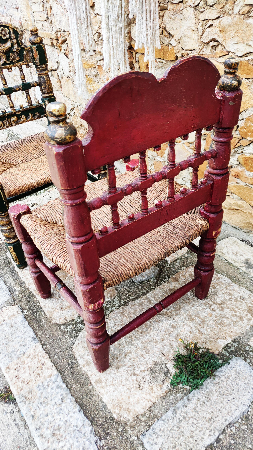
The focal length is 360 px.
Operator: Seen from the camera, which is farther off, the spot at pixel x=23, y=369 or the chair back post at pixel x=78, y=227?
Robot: spot at pixel x=23, y=369
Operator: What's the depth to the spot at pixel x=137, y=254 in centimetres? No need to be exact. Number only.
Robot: 106
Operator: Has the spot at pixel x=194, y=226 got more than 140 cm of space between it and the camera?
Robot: No
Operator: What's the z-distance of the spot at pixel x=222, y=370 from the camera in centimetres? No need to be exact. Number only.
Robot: 111
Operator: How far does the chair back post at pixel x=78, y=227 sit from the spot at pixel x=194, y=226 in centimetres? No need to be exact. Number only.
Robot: 45
